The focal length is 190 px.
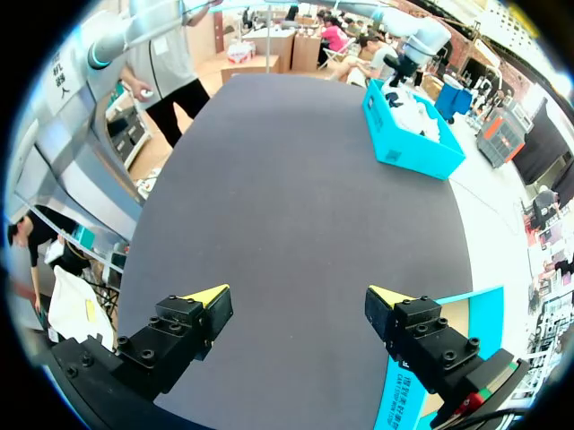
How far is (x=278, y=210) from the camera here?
42.0 centimetres

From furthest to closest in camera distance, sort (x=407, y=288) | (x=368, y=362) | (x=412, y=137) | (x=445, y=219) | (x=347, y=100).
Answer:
1. (x=347, y=100)
2. (x=445, y=219)
3. (x=412, y=137)
4. (x=407, y=288)
5. (x=368, y=362)

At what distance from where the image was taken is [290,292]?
0.35m

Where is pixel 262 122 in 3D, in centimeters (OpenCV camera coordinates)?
(-12.2, -32.3, 55.5)

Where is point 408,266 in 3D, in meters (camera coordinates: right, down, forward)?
(0.259, 0.110, 0.386)

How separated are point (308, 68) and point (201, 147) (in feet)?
9.75

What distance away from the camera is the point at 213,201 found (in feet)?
1.36

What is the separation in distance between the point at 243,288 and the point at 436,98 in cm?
491.2

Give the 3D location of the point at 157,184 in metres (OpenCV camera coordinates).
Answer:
(-0.405, -0.101, 0.421)

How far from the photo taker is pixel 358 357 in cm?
29.3

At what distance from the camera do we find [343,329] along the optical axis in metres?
0.32

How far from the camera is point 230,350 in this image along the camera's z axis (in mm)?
281

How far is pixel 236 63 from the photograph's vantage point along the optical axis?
61.19 inches

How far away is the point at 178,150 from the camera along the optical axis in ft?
1.57

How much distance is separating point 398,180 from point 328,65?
3605 millimetres

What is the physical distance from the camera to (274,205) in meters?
0.42

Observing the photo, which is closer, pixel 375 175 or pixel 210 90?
pixel 375 175

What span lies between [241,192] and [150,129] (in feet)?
7.10

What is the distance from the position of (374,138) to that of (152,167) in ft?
6.00

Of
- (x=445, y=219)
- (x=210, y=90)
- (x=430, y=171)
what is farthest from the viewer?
(x=210, y=90)

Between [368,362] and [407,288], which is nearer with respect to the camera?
[368,362]

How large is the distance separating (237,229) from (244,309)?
0.17 metres

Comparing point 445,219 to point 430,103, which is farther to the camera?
point 430,103
